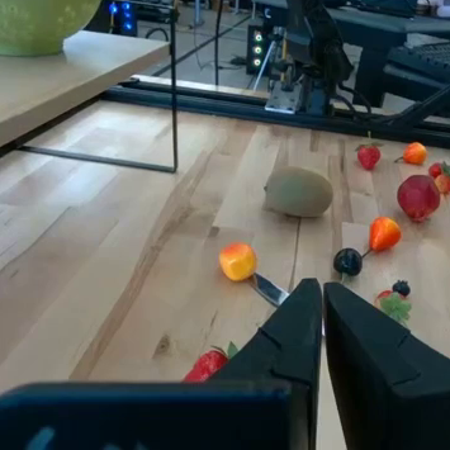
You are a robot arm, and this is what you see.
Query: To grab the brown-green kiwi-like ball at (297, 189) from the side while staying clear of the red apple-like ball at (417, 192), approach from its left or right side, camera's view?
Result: left
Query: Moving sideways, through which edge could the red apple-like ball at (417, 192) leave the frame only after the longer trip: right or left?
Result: left
